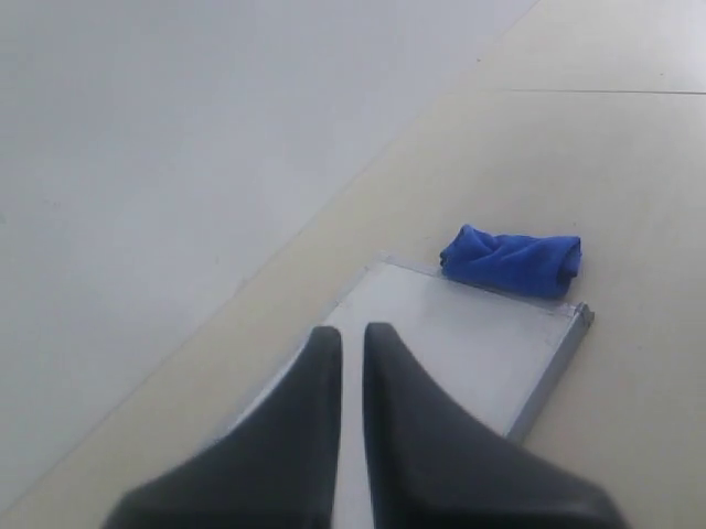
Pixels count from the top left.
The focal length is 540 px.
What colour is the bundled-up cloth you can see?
The cloth is blue.
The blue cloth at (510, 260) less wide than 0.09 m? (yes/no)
Yes
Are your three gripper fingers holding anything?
Only two fingers are visible, and they hold nothing.
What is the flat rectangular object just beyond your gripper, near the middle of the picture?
It looks like a small whiteboard with a grey frame.
